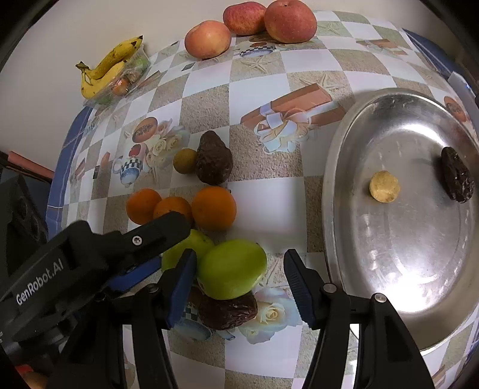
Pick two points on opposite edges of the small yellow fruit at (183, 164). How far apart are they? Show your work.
Real span ≈ 2.4 cm
Edges: (182, 174), (186, 148)
Span in pixels = √((186 − 182)² + (174 − 148)²) = 26 px
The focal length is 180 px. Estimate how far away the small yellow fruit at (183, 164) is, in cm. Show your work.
Distance = focal length × real span ÷ span in pixels = 180 × 2.4 ÷ 26 = 16.6 cm
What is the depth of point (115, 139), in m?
0.246
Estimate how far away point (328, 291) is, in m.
0.070
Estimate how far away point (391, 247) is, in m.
0.106
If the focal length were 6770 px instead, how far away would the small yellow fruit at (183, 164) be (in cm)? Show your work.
Distance = focal length × real span ÷ span in pixels = 6770 × 2.4 ÷ 26 = 624.9 cm
